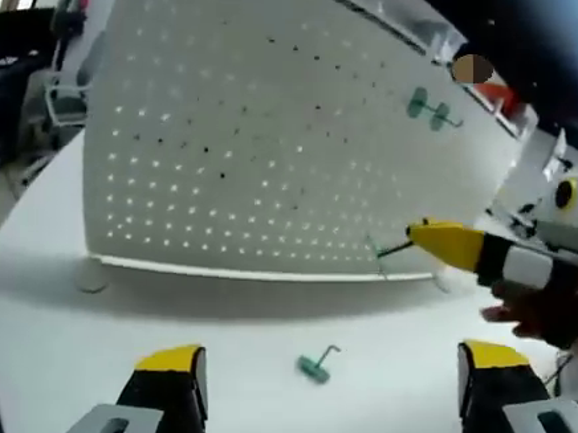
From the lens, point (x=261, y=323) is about 13.6 inches away.
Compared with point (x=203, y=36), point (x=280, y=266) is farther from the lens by 8.0 inches.
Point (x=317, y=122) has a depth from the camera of 11.9 inches.
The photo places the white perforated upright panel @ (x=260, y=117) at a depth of 11.1 inches.
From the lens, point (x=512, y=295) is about 5.6 inches away.
